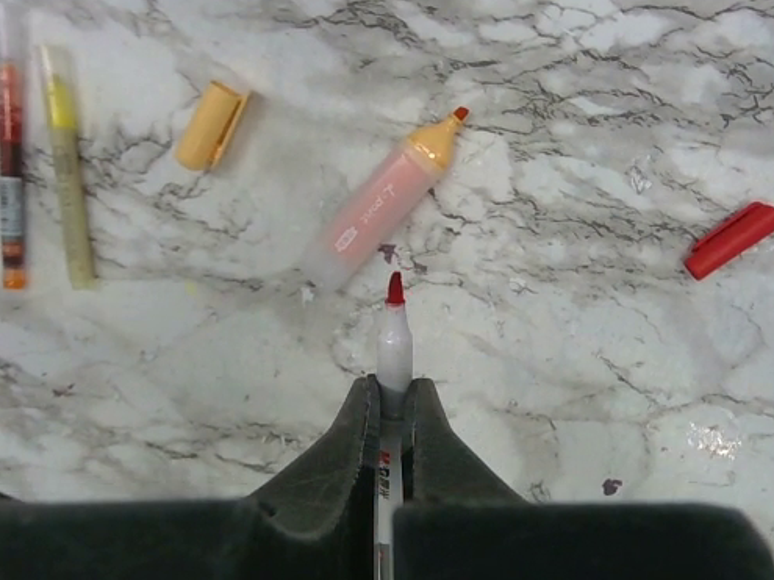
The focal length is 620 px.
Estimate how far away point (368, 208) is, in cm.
27.3
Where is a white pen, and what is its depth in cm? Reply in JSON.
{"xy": [393, 338], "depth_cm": 13.7}
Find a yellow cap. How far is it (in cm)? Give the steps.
Location: (208, 135)
Endpoints: (191, 168), (231, 89)
Size in the image = sqrt((231 - 191)**2 + (168 - 89)**2) = 89 px
Real size ~ 4.0 cm
Depth = focal length * real size / size in the image = 620 * 4.0 / 89 = 27.9 cm
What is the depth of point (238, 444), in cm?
32.0
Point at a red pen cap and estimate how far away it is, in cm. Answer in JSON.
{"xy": [757, 221], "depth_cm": 25.0}
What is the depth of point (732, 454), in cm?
27.7
